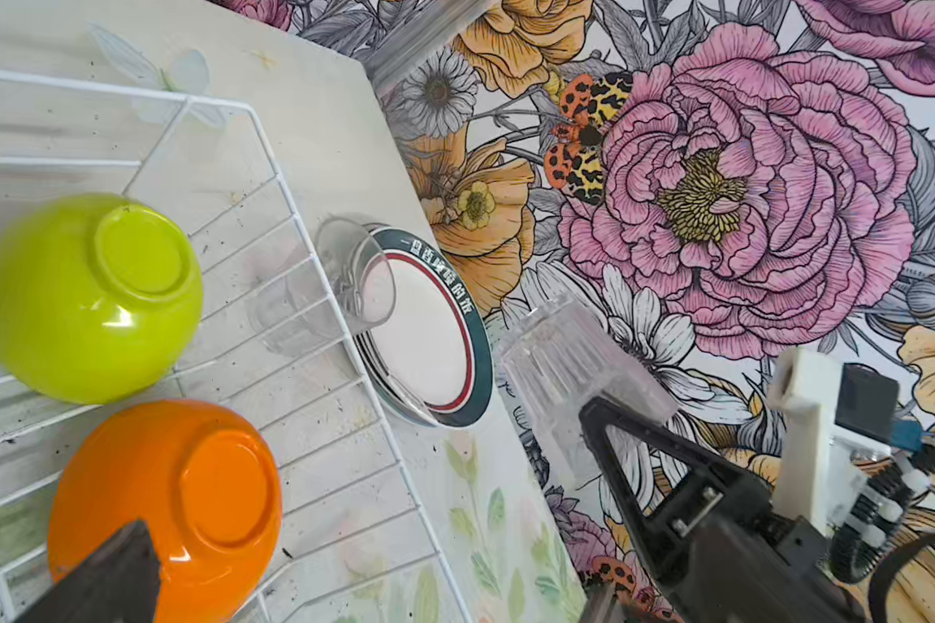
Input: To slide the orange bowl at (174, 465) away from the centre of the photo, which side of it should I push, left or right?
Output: right
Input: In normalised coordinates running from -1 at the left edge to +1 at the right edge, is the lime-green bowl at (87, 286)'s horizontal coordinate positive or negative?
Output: negative
